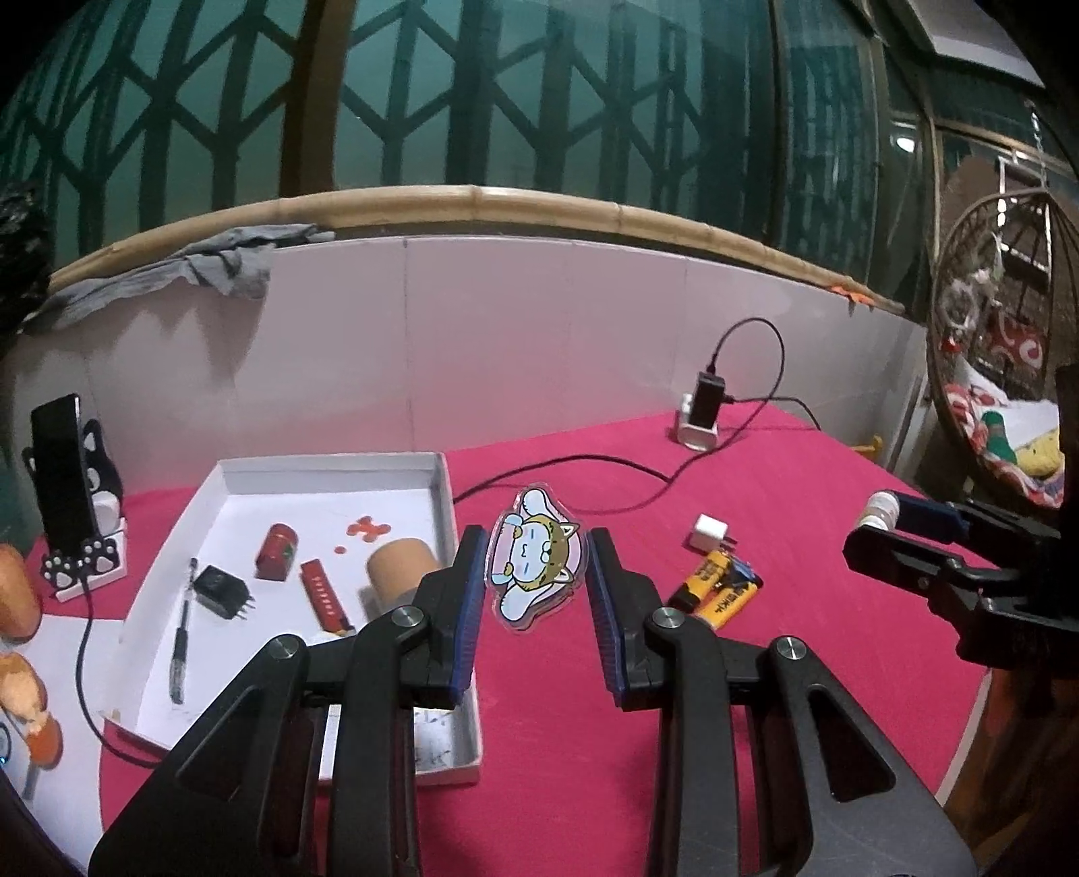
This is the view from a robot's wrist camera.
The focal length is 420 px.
1. Would the cartoon cat charm @ [537, 558] go between two walls 7 cm apart?
yep
2. please estimate depth for the cartoon cat charm @ [537, 558]
10.9 cm
3. How far off is the white tray @ [312, 494] from the cartoon cat charm @ [537, 558]?
35.6 cm
